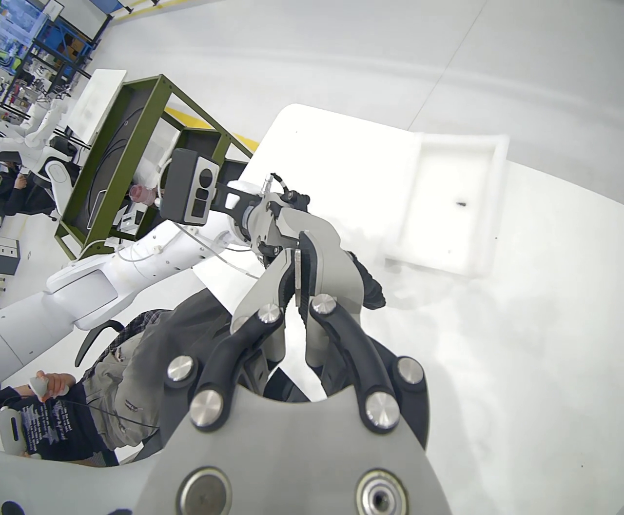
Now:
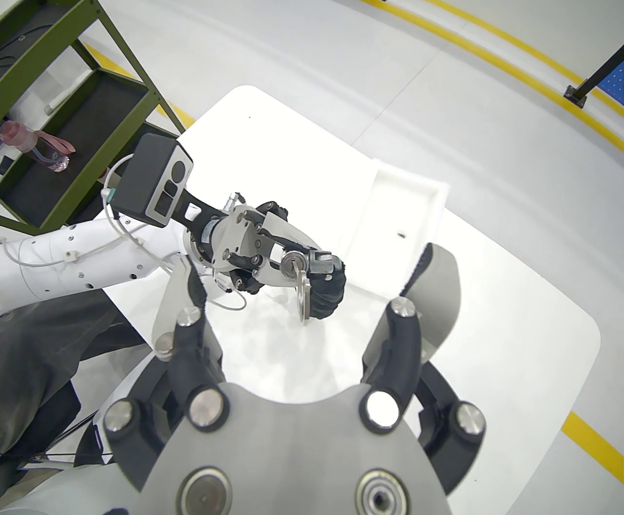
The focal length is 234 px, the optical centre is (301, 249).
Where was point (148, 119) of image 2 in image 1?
[226, 156]
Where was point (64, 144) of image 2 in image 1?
hidden
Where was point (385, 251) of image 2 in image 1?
[444, 224]
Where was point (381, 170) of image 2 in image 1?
[427, 142]
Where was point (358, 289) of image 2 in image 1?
[420, 267]
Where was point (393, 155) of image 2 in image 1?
[462, 118]
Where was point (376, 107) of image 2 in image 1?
[431, 72]
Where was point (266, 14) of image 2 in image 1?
[303, 26]
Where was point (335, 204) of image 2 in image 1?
[385, 189]
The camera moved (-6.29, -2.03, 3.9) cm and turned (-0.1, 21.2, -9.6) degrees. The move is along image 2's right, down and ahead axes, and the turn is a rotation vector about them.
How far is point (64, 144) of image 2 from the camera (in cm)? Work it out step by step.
Same point in image 1: hidden, so can't triangulate
Depth: about 78.2 cm
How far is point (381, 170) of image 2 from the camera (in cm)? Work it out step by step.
Same point in image 1: (427, 142)
Lens distortion: too large to triangulate
Depth: about 46.3 cm
